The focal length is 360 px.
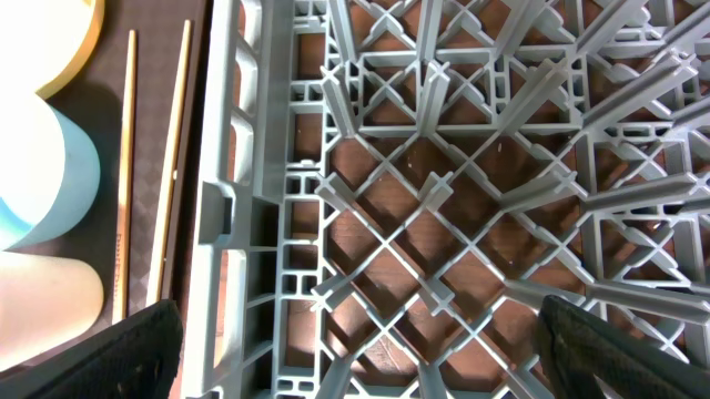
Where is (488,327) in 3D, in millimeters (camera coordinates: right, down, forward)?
(91, 86, 237)

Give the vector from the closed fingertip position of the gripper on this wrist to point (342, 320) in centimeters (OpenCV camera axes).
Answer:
(-0.6, 5.1, 15.5)

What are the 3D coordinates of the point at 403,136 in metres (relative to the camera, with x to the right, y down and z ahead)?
(0.036, -0.043, 0.254)

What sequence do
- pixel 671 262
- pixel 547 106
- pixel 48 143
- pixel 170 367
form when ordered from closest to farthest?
pixel 170 367 < pixel 671 262 < pixel 547 106 < pixel 48 143

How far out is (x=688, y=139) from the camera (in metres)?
0.22

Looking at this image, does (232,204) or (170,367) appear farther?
(232,204)

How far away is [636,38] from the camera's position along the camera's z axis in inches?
9.41

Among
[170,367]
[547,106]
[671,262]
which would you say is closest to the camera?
[170,367]

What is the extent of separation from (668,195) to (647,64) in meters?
0.13

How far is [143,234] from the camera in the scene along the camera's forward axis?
0.27m

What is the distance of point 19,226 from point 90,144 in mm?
89

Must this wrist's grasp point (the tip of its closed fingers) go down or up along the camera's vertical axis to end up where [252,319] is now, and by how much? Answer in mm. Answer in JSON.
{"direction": "down", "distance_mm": 37}

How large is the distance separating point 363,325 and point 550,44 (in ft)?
0.77

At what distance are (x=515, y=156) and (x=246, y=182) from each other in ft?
0.59

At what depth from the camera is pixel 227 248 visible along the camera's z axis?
176mm

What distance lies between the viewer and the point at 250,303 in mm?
205

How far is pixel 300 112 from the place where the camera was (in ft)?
0.87

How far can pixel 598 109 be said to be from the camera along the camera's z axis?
218mm

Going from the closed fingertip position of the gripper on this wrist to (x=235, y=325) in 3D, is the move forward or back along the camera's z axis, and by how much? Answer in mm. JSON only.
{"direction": "forward", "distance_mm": 98}

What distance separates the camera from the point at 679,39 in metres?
0.23

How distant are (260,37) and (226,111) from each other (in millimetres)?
68

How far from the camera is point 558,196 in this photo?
163 millimetres

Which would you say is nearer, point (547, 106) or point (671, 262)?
point (671, 262)

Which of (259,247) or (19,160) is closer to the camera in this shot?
(259,247)

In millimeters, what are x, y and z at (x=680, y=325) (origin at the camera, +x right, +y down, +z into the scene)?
(191, 74, 208)

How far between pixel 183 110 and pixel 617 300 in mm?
315

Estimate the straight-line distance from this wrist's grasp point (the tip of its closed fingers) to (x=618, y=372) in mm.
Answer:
57
